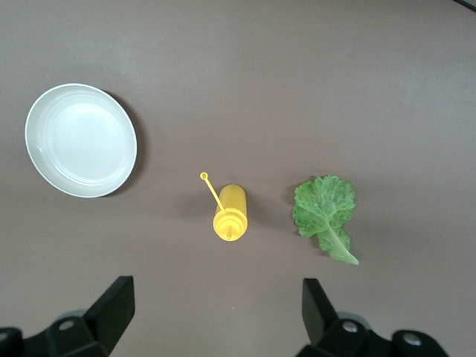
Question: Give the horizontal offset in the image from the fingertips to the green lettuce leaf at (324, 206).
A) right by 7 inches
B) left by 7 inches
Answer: A

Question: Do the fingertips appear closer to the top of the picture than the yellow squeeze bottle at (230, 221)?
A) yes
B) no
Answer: B

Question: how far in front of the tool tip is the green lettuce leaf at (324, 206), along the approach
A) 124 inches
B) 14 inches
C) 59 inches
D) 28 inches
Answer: B

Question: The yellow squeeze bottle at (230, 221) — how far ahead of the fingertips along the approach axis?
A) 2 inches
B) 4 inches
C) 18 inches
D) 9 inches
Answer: D

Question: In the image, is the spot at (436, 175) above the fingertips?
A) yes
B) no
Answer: A

